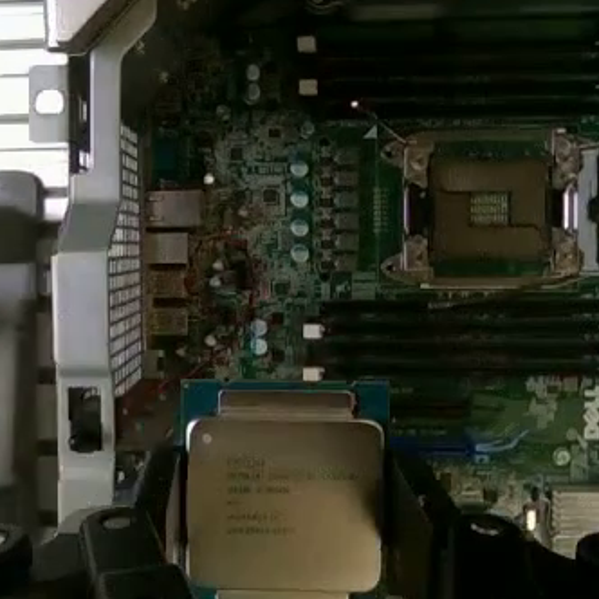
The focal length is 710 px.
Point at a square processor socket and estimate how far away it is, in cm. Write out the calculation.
Pixel: (489, 210)
Edge pixels: (403, 209), (574, 209)
Size in pixels = 574 - 403 = 171 px
Physical size ~ 8.0 cm
Distance from the camera = focal length * physical size / size in pixels = 710 * 8.0 / 171 = 33.2 cm
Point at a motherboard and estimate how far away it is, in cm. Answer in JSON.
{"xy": [525, 222], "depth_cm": 34.2}
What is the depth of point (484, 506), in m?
0.352
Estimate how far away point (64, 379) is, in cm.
21.0
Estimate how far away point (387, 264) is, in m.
0.350
